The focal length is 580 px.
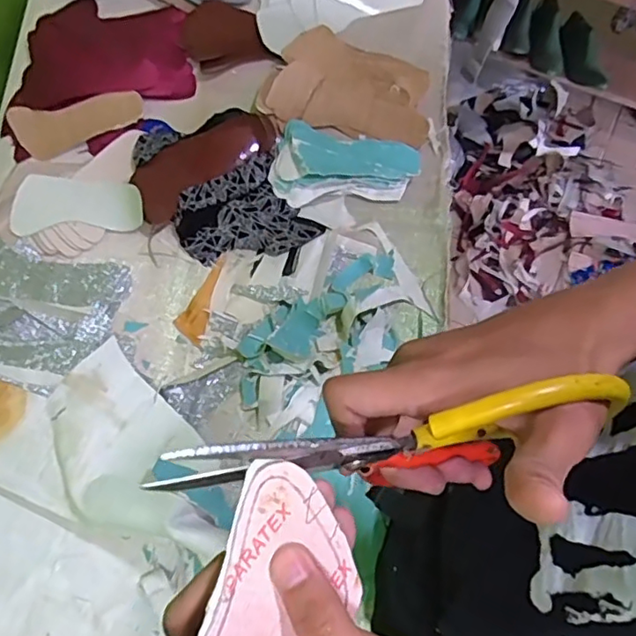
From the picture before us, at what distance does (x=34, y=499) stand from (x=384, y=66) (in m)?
0.68

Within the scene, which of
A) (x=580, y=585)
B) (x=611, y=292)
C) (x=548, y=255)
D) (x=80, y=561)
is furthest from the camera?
(x=548, y=255)

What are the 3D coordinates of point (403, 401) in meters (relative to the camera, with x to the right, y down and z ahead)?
(0.038, 0.037, 0.258)

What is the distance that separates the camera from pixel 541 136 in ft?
5.46

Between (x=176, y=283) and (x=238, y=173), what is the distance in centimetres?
16.1

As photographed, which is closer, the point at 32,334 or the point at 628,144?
the point at 32,334

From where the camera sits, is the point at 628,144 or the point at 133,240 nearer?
the point at 133,240

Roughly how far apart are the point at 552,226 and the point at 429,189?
0.99 metres

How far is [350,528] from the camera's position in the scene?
0.24m

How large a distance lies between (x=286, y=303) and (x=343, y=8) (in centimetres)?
45.1

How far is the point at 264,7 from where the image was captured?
0.83m

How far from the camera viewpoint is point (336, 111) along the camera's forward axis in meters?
0.80

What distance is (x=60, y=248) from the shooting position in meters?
0.72

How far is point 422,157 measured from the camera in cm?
78.2

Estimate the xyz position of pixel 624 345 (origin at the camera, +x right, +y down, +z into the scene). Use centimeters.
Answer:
(14.5, 1.3, 27.5)

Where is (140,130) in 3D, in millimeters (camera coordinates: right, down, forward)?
(-233, -245, 764)

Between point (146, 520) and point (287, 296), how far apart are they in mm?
301

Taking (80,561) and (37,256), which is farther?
(37,256)

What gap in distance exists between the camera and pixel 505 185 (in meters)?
1.65

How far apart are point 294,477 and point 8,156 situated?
0.71m

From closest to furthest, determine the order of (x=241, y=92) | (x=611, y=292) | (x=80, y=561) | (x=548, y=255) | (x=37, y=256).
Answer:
(x=611, y=292)
(x=80, y=561)
(x=37, y=256)
(x=241, y=92)
(x=548, y=255)

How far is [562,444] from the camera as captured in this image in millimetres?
228

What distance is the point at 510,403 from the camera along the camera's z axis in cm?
23.3
